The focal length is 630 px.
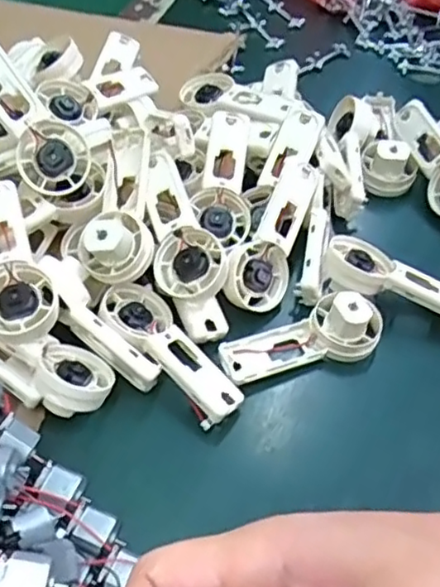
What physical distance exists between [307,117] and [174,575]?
0.974ft

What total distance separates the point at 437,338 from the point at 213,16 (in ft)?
1.20

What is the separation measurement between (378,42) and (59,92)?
28.4 cm

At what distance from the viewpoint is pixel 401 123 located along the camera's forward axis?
0.45 m

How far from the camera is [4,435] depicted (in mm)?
285

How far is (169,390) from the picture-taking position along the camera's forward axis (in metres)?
0.34

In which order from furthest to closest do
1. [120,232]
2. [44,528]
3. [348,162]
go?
[348,162]
[120,232]
[44,528]

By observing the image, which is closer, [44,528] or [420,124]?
[44,528]

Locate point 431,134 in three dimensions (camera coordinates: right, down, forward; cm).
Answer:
(14.0, -10.5, 42.7)

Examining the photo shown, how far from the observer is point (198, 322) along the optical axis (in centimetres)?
35.1

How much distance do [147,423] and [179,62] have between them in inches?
12.88

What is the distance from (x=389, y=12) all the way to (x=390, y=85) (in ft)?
0.29

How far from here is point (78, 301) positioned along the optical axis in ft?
1.08

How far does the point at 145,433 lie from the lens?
334 mm

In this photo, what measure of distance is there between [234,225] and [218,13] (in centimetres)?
27.8

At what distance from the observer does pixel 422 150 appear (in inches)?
16.97

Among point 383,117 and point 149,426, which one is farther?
point 383,117

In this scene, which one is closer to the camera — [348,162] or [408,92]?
[348,162]

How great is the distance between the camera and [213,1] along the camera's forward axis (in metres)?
0.58

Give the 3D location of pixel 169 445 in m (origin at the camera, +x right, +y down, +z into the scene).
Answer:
(-0.027, 0.081, 0.334)

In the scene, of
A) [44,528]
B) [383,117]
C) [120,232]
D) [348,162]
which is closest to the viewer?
[44,528]

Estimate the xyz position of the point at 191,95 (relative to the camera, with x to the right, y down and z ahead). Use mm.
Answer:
(-21, -144, 461)

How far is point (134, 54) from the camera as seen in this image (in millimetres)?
464
